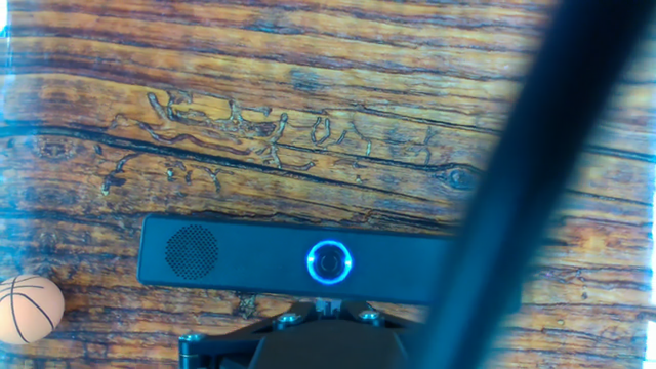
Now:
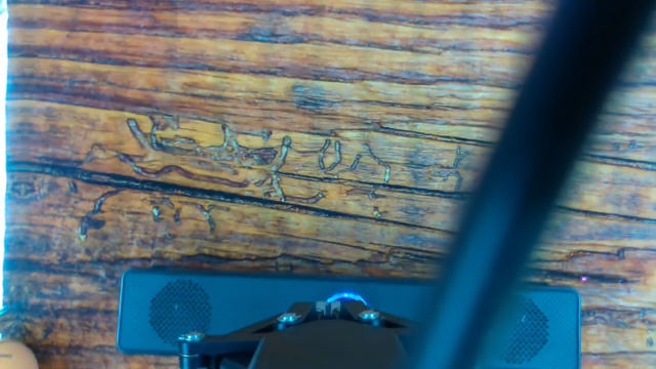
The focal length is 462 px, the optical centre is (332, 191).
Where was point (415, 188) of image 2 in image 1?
[391, 160]
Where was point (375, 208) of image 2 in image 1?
[358, 176]
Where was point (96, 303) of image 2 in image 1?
[115, 250]
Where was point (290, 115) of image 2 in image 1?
[288, 95]
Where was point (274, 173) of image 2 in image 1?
[272, 144]
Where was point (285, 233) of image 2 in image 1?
[280, 195]
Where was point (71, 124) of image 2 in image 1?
[98, 96]
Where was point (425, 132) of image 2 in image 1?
[402, 114]
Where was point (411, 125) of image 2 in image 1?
[390, 107]
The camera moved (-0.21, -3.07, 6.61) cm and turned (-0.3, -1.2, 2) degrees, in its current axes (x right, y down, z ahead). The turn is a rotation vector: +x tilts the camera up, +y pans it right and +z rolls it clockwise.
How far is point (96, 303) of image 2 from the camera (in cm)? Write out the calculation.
In image 1: (115, 250)
Lens distortion: small
Corrected for the turn = (115, 250) rotated by (0.3, 1.2, -2) degrees = (129, 254)
Shift in y = 254 - 303 = -49 px
Pixels from centre = 254 - 191 = 63 px
Depth = (focal length * move down - pixels from centre * move ahead) / shift = (462 * (-3.07) - 63 * 6.61) / (-49) = (-1418.34 - 416.43) / (-49) = -1834.77 / (-49) = 37.4 cm
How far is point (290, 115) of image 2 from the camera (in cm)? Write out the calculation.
In image 1: (288, 95)
Lens distortion: small
Corrected for the turn = (288, 95) rotated by (0.3, 1.2, -2) degrees = (294, 94)
Shift in y = 94 - 115 = -21 px
Pixels from centre = 94 - 191 = -97 px
Depth = (focal length * move down - pixels from centre * move ahead) / shift = (462 * (-3.07) - (-97) * 6.61) / (-21) = (-1418.34 - (-641.17)) / (-21) = -777.17 / (-21) = 37.0 cm
